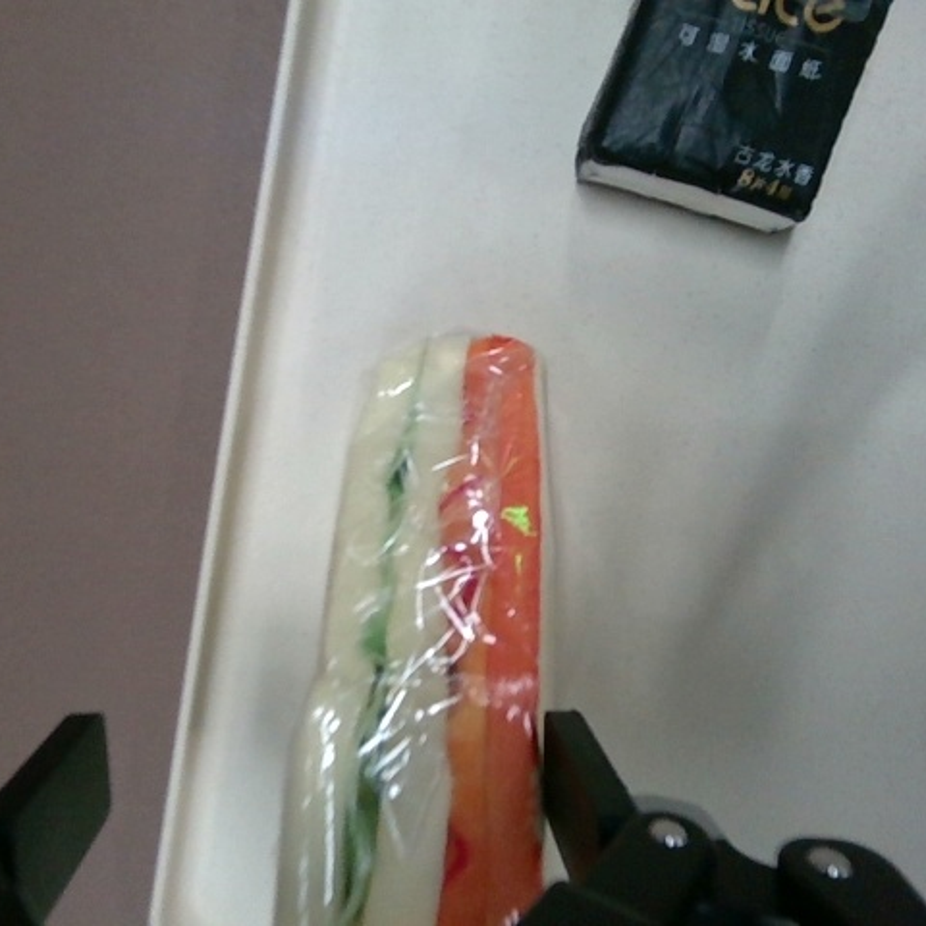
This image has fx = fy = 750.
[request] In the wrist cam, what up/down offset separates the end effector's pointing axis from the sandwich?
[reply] 0.018 m up
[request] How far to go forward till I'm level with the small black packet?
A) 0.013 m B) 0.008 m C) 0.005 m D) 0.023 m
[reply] D) 0.023 m
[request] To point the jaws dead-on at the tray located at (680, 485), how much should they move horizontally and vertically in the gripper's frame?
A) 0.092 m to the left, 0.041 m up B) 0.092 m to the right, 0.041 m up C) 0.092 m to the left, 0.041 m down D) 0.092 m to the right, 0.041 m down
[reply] B) 0.092 m to the right, 0.041 m up
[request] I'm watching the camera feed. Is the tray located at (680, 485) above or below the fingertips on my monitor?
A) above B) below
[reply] A) above
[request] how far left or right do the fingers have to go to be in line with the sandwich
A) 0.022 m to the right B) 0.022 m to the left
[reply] A) 0.022 m to the right
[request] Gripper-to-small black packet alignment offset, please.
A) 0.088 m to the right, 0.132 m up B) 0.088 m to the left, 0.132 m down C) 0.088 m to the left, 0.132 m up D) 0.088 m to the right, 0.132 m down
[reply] A) 0.088 m to the right, 0.132 m up
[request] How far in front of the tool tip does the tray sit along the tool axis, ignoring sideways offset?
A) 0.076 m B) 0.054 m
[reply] B) 0.054 m
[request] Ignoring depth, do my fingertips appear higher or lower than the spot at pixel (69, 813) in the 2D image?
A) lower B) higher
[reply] B) higher
